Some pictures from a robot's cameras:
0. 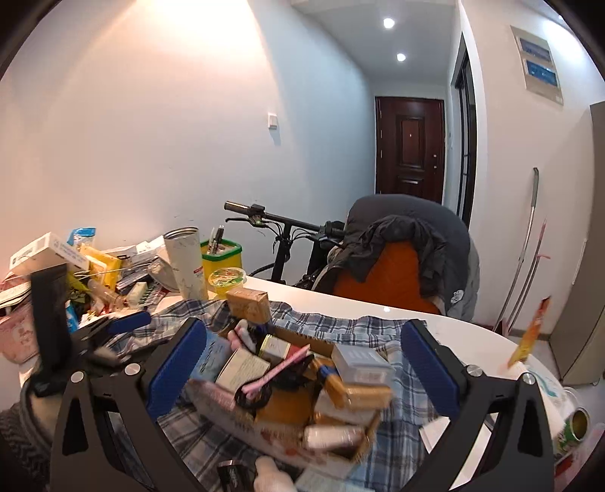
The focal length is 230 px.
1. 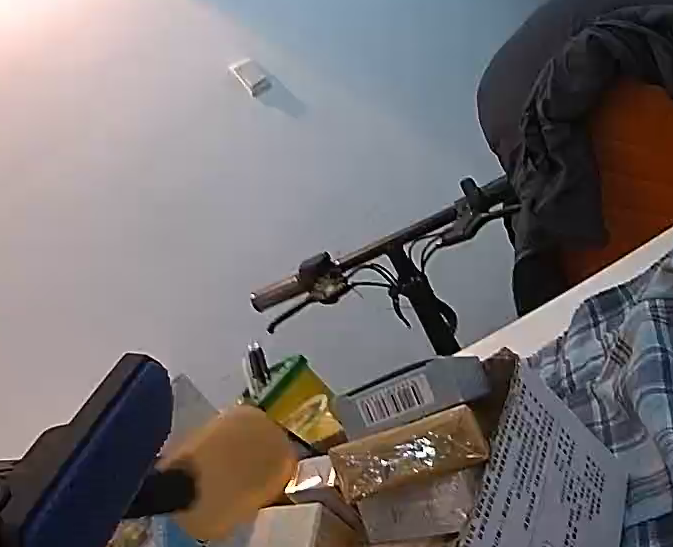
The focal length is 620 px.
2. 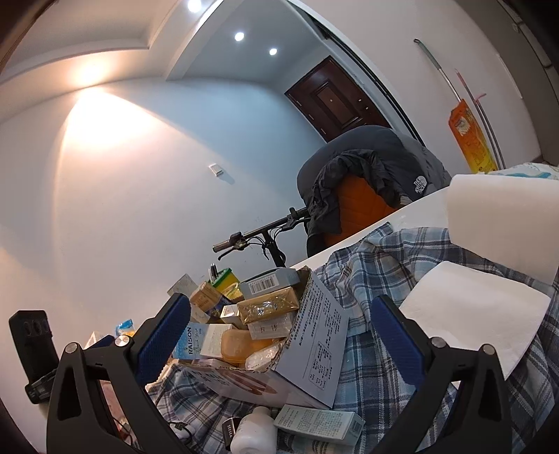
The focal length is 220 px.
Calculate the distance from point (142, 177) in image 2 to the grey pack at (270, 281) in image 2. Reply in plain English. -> approx 1175 mm
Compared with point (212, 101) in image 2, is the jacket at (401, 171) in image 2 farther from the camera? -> no
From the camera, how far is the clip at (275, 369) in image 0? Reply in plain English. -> About 214 mm from the camera.
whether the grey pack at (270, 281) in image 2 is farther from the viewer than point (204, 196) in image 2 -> no
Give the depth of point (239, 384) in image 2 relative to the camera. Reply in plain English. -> The camera is 183 mm from point (239, 384) in image 2.
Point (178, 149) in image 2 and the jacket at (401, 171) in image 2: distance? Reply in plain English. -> 1342 mm or so.
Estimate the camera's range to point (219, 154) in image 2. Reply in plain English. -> Its depth is about 1552 mm.
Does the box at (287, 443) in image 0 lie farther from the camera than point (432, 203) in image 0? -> no
